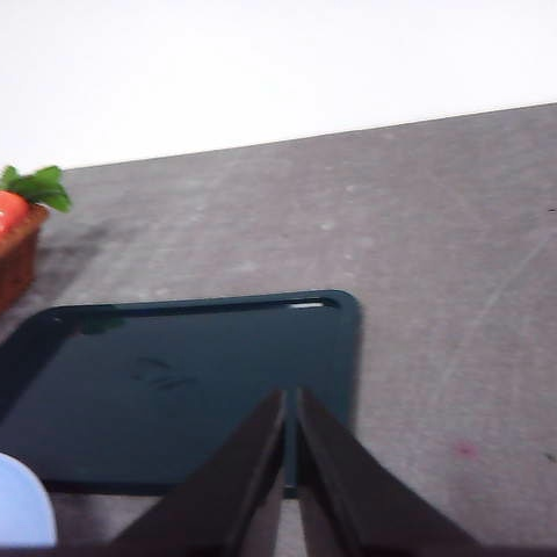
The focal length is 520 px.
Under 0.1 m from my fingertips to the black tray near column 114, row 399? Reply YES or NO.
NO
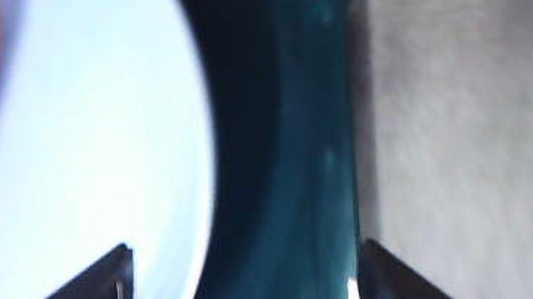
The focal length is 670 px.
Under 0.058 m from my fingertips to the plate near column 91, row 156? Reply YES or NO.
NO
